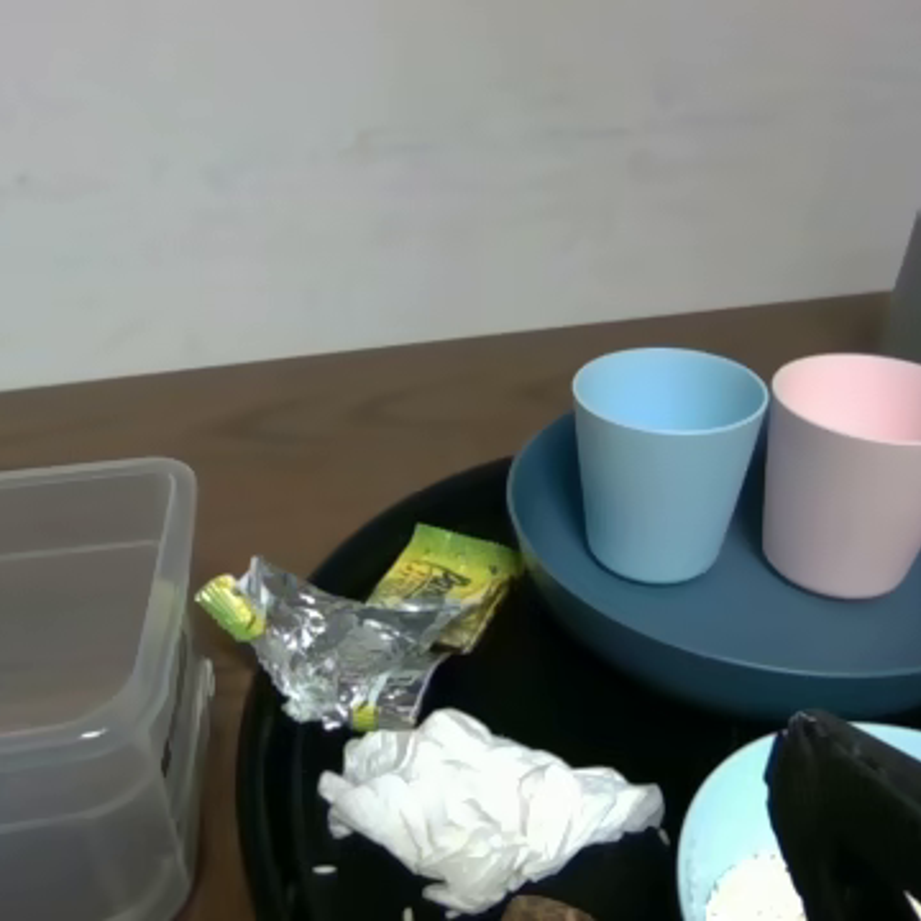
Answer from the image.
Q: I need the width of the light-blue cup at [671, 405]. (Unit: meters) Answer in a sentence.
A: The real-world width of the light-blue cup at [671, 405] is close to 0.064 m.
